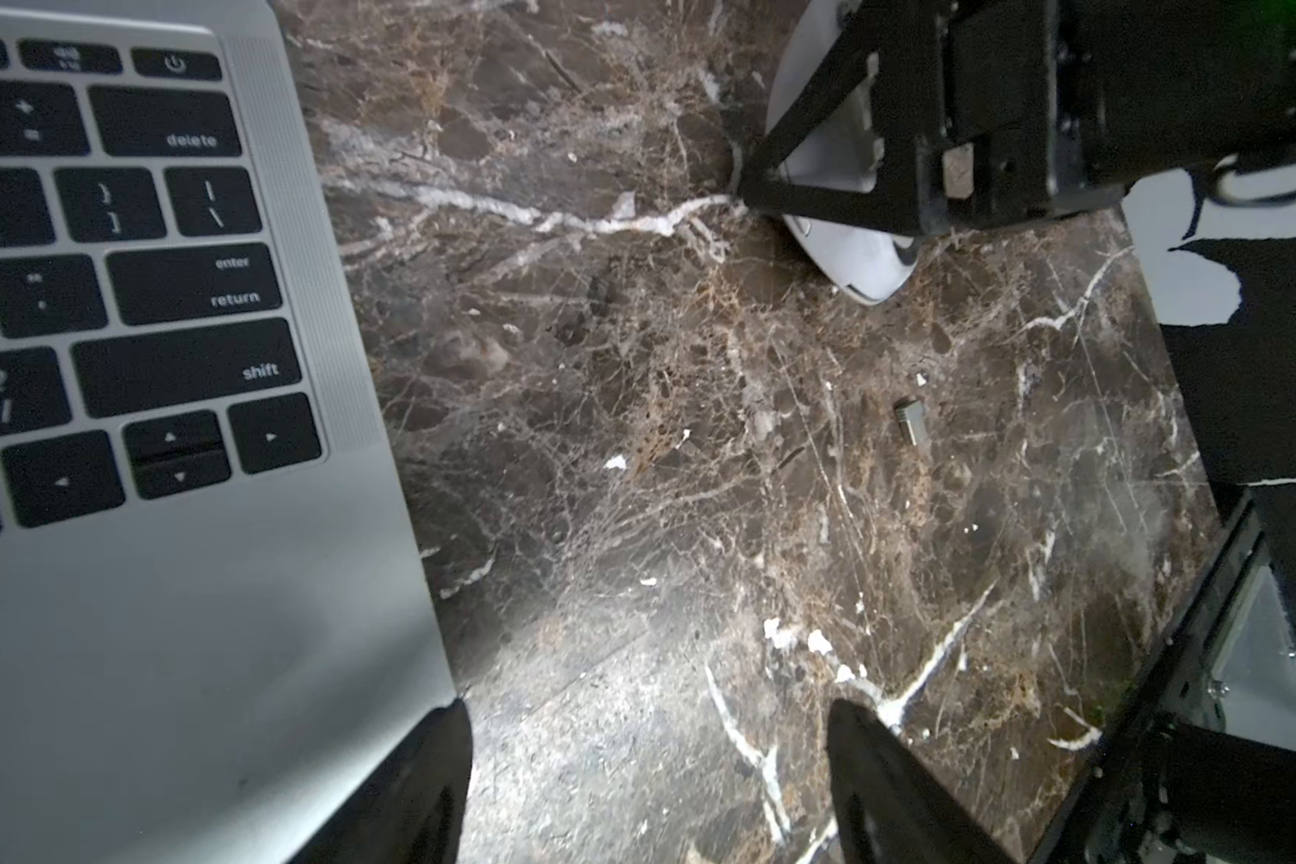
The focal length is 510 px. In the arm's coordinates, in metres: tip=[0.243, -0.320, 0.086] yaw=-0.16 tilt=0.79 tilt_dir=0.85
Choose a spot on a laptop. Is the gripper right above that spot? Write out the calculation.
Laptop: at (188, 646)
Going straight down, the gripper lands at: (535, 651)
Offset right in the image ≈ -0.083 m
Offset up in the image ≈ 0.010 m
Image right, in the arm's axes = (cos(yaw), sin(yaw)) = (cos(-0.16), sin(-0.16)) = (0.987, -0.159)
Image up, in the arm's axes = (-sin(yaw), cos(yaw)) = (0.159, 0.987)
Move = offset right * image right + offset up * image up = -0.083 * (0.987, -0.159) + 0.010 * (0.159, 0.987) = (-0.080, 0.023) m
Goal = tip + move = (0.243, -0.320) + (-0.080, 0.023) = (0.163, -0.297) m
Distance to move = sqrt((-0.080)^2 + 0.023^2) = 0.083 m
Lined up (within 0.02 m)? 0.083 >= 0.02, so no
